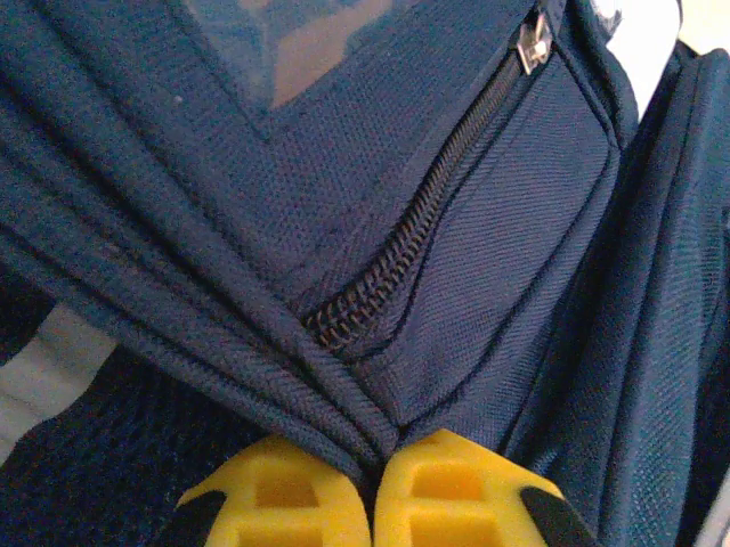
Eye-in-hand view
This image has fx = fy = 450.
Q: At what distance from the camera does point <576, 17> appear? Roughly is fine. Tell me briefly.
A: Measured from the camera, point <576, 17> is 0.13 meters away.
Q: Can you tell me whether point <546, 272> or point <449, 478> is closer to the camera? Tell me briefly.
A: Of point <546, 272> and point <449, 478>, the camera is closer to point <449, 478>.
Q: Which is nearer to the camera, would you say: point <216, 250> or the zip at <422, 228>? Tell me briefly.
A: Out of point <216, 250> and the zip at <422, 228>, closest to the camera is point <216, 250>.
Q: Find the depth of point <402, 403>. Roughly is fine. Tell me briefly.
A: Relative to the camera, point <402, 403> sits at a depth of 0.08 meters.
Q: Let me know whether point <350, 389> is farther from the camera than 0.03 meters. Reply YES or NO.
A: YES
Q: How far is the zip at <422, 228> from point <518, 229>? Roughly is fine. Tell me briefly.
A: Measured point to point, the zip at <422, 228> and point <518, 229> are 0.03 meters apart.
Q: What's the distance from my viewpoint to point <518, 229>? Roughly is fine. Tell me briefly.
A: The distance between the lens and point <518, 229> is 0.10 meters.
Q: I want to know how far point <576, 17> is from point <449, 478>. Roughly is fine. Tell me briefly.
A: The actual distance between point <576, 17> and point <449, 478> is close to 0.13 meters.
